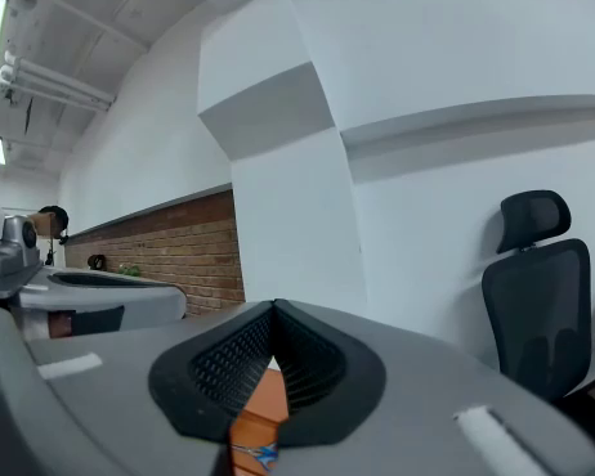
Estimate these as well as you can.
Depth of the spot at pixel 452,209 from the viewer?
0.596 m.

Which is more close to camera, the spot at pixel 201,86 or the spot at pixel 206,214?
The spot at pixel 201,86.

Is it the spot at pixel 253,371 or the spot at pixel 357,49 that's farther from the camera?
The spot at pixel 357,49.

